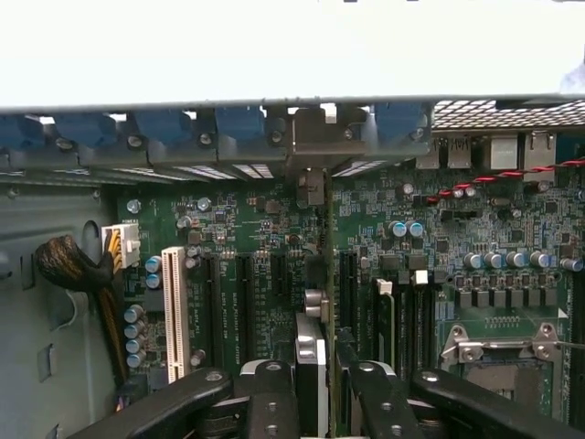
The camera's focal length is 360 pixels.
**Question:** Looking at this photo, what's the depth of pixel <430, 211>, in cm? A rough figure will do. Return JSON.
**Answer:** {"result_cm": 22}

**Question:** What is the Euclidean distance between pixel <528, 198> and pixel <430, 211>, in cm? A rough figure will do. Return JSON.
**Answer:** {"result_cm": 6}

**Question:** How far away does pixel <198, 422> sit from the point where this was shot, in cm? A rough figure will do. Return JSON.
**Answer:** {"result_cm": 9}

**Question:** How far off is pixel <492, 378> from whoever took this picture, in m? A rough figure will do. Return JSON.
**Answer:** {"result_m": 0.22}

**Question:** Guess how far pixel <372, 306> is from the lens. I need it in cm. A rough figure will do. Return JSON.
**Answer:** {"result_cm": 22}

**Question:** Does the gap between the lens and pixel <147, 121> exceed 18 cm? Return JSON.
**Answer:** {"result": false}

